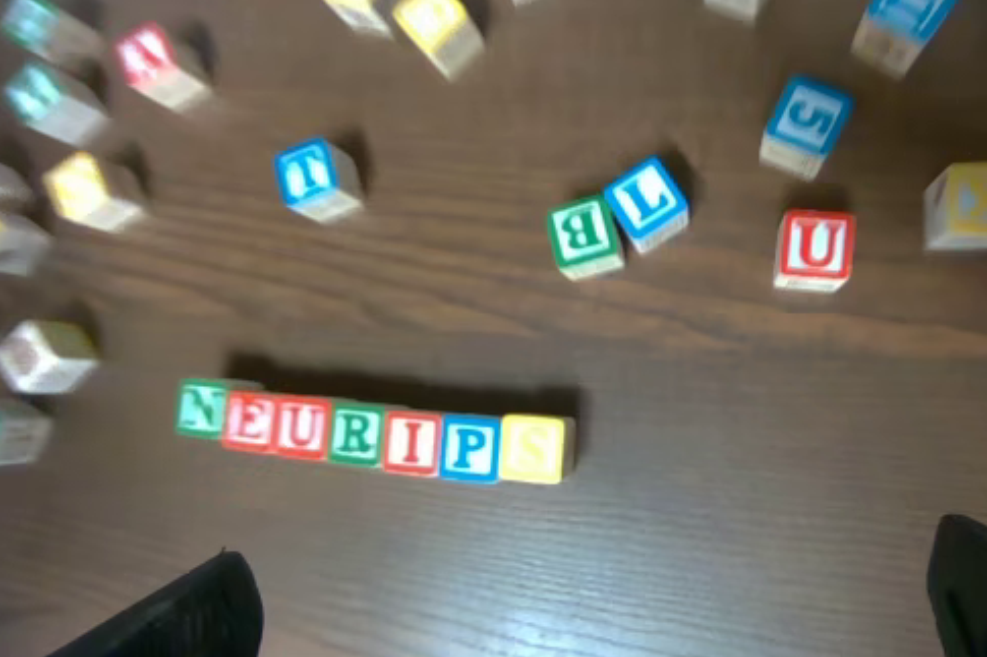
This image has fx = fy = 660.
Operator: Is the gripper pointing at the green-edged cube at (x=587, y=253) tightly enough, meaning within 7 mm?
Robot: No
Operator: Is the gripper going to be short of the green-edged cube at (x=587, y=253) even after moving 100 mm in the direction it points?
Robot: Yes
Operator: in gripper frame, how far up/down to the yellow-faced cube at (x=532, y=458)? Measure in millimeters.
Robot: 104 mm down
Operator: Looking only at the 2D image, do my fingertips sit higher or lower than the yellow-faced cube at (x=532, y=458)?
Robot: Lower
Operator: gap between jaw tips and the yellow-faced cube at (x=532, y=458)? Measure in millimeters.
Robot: 217 mm
